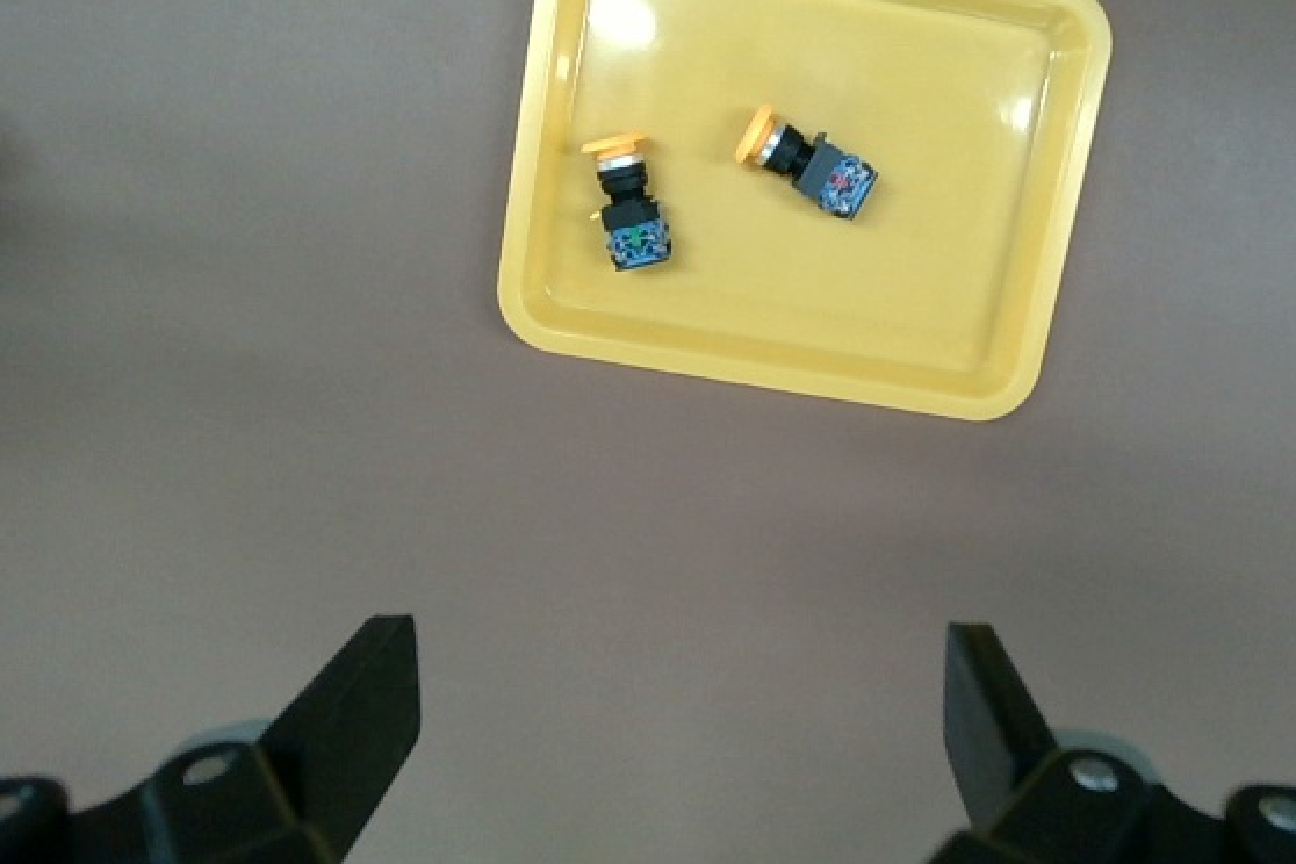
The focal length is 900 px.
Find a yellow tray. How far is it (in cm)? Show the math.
Pixel: (958, 73)
Edge pixels: (521, 114), (1074, 209)
Span in the image = √((1074 − 521)² + (209 − 114)²) = 561 px
Real span ≈ 33.3 cm
Distance = focal length × real span / span in the image = 900 × 33.3 / 561 = 53.4 cm
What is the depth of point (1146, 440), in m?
0.585
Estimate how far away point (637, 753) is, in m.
0.614
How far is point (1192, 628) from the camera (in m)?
0.605
